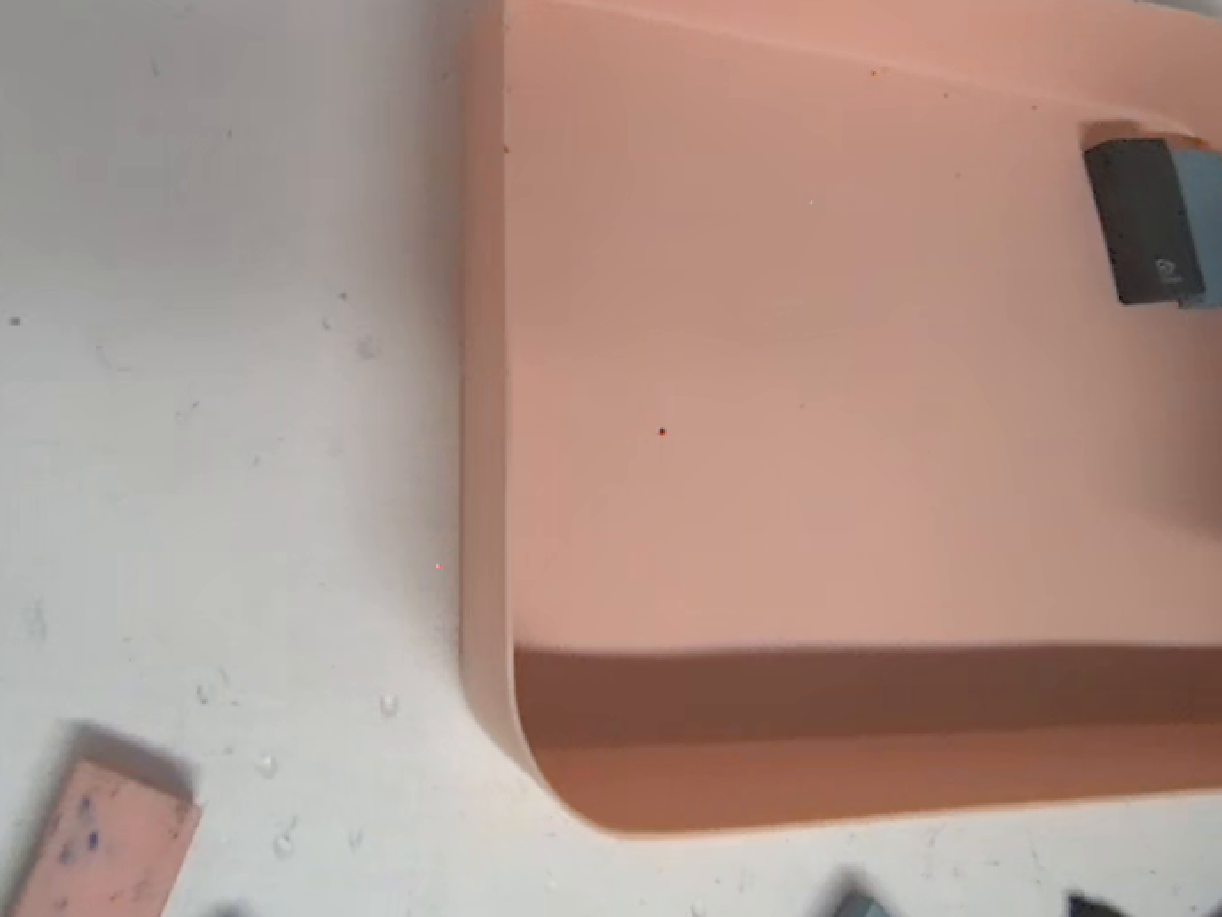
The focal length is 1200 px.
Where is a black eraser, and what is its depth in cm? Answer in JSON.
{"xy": [1125, 165], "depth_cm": 34.5}
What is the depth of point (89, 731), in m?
0.227
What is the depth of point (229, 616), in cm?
24.0
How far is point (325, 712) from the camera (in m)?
0.243
